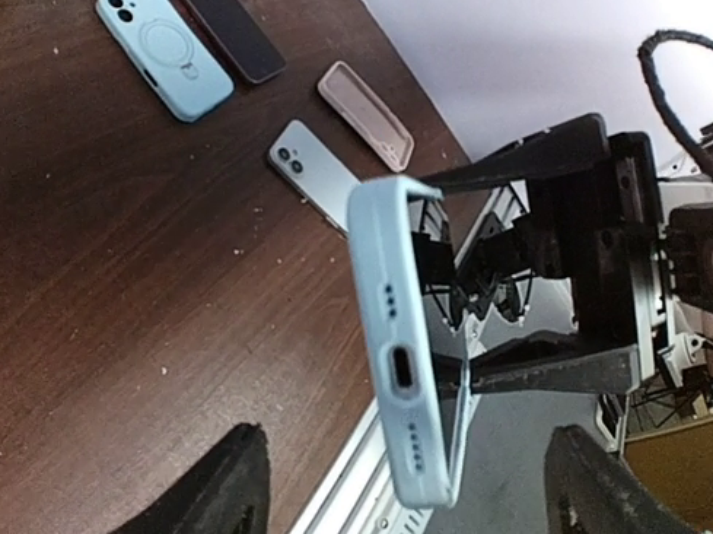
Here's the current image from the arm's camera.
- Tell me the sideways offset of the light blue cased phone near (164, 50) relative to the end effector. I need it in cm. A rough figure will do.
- 22 cm left
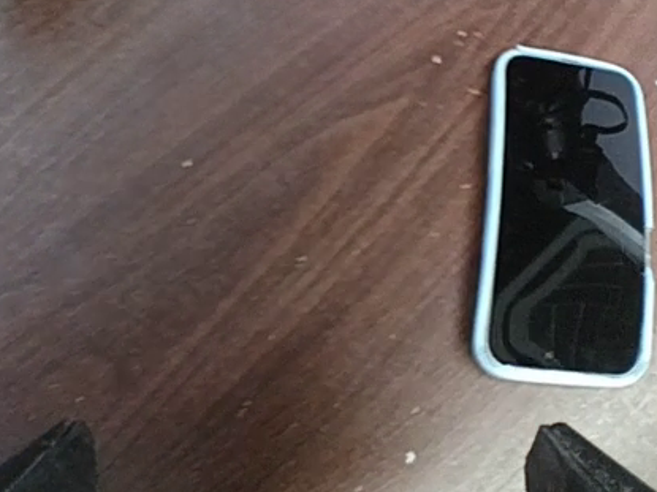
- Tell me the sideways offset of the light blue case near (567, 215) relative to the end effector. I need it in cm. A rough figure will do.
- 11 cm right
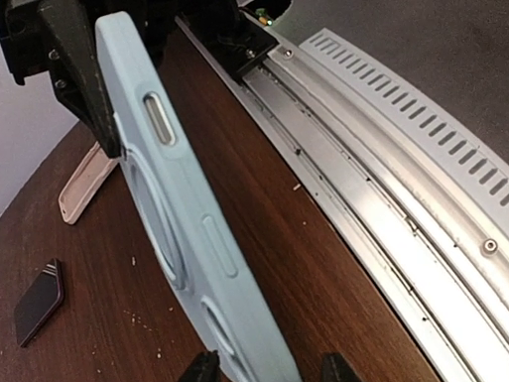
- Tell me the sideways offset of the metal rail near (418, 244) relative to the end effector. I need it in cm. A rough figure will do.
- 10 cm right
